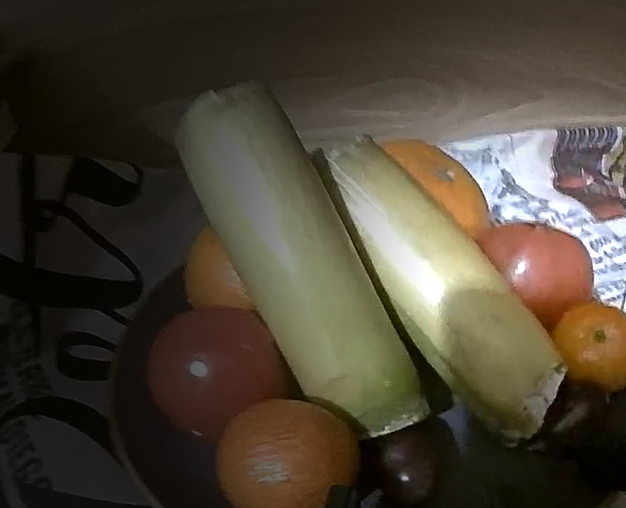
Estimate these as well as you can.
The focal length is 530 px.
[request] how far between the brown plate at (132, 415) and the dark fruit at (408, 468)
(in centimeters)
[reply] about 9.1cm
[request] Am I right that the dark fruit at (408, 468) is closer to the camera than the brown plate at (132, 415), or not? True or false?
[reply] true
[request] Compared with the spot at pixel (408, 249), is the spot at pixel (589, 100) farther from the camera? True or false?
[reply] true
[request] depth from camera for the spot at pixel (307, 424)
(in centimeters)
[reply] about 12.4cm
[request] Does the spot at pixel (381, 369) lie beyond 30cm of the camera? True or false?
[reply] false
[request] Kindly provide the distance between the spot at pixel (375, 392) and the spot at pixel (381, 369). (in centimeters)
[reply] about 0.7cm
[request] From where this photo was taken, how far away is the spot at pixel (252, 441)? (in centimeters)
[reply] about 12.1cm
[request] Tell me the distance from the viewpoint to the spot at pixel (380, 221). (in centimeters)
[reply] about 16.2cm
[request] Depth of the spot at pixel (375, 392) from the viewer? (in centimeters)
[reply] about 14.2cm
